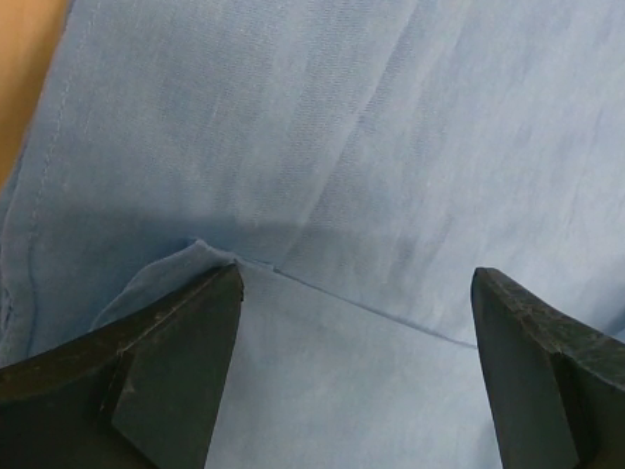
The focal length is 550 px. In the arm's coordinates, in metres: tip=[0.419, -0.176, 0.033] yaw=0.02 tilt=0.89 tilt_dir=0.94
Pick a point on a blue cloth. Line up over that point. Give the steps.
Blue cloth: at (365, 88)
Spot straight below the gripper: (296, 253)
Gap right in the picture ≈ 0.021 m
Gap up in the picture ≈ 0.051 m
Picture right, in the arm's axes = (cos(yaw), sin(yaw)) = (cos(0.02), sin(0.02)) = (1.000, 0.020)
Picture up, in the arm's axes = (-sin(yaw), cos(yaw)) = (-0.020, 1.000)
Move = gap right · picture right + gap up · picture up = 0.021 · (1.000, 0.020) + 0.051 · (-0.020, 1.000) = (0.020, 0.051) m
Goal = tip + move = (0.419, -0.176) + (0.020, 0.051) = (0.439, -0.125) m
Distance to move = √(0.020² + 0.051²) = 0.055 m
Lined up already (within 0.02 m)? 0.055 ≥ 0.02, so no
